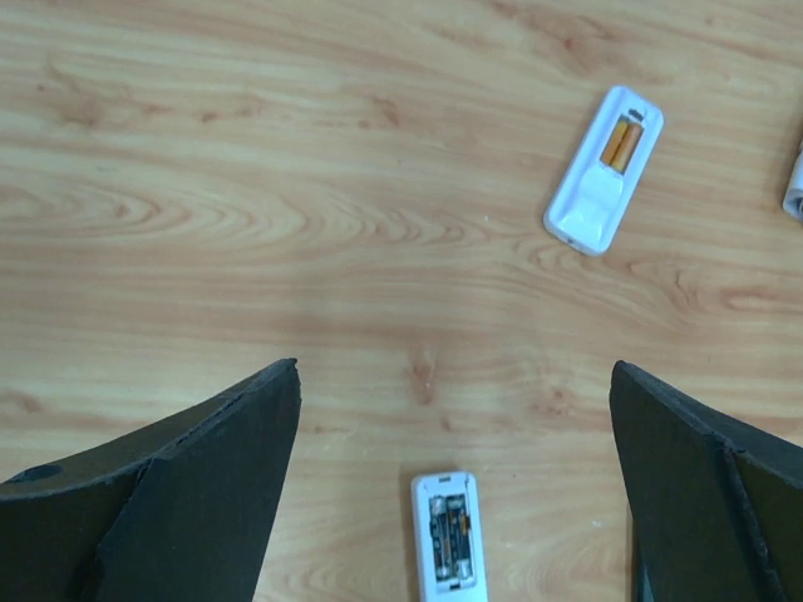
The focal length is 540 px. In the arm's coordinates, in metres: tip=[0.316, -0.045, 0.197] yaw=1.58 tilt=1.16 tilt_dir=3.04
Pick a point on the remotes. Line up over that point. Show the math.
Remotes: pixel (452, 537)
Going straight down, the gripper lands at: (379, 410)
Error right in the picture ≈ 0.041 m
Error up in the picture ≈ -0.070 m
Picture right, in the arm's axes = (cos(yaw), sin(yaw)) = (cos(1.58), sin(1.58)) = (-0.009, 1.000)
Picture up, in the arm's axes = (-sin(yaw), cos(yaw)) = (-1.000, -0.009)
Move = error right × picture right + error up × picture up = 0.041 × (-0.009, 1.000) + (-0.070) × (-1.000, -0.009) = (0.070, 0.042) m
New position = tip + move = (0.316, -0.045) + (0.070, 0.042) = (0.386, -0.003) m
Distance to move = √(0.070² + 0.042²) = 0.082 m
Lined up already (within 0.02 m)? 0.082 ≥ 0.02, so no
